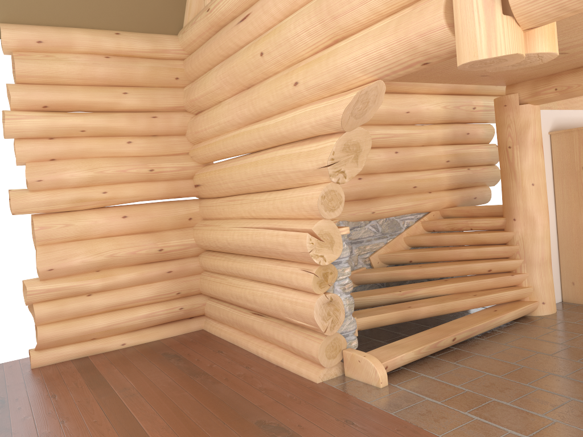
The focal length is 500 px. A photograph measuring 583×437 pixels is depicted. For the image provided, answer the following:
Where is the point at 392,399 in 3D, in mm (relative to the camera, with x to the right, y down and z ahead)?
(901, 1611, 4499)

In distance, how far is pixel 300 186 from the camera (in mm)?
5355

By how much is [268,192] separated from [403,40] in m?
2.78

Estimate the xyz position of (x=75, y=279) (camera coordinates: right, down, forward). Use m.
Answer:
(-2.88, 0.82, 6.73)

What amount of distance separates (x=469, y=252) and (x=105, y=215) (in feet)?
16.4

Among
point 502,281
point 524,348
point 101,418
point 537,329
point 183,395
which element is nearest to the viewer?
point 101,418

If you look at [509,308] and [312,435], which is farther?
[509,308]

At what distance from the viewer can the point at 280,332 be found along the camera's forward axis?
571 cm

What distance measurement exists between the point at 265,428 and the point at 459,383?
1.86 m

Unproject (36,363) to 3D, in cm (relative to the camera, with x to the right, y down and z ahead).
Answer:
(-328, 187, 650)

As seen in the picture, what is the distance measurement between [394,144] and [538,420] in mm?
4282

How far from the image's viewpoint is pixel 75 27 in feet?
22.1

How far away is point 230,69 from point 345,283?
2.83 metres

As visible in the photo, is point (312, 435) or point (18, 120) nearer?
point (312, 435)

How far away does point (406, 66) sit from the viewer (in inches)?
148

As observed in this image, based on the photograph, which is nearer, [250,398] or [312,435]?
[312,435]

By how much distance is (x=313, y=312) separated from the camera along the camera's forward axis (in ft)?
16.2

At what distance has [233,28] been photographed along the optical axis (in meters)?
5.92

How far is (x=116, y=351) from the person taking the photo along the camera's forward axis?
689 cm

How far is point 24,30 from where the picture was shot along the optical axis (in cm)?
635

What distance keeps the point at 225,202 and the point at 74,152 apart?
2106 mm

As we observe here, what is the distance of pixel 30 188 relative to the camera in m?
6.44

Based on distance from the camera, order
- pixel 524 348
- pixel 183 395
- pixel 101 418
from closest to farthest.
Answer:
pixel 101 418, pixel 183 395, pixel 524 348
